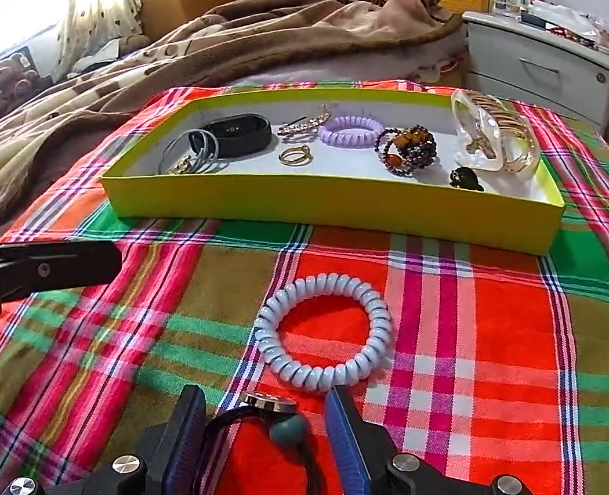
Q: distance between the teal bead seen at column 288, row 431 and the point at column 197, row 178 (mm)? about 139mm
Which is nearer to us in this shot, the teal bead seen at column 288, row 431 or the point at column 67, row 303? the teal bead seen at column 288, row 431
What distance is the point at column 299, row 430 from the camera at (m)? about 0.104m
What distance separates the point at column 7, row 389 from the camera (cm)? about 12.6cm
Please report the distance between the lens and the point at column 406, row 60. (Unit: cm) about 68.4cm
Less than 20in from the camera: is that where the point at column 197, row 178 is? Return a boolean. true
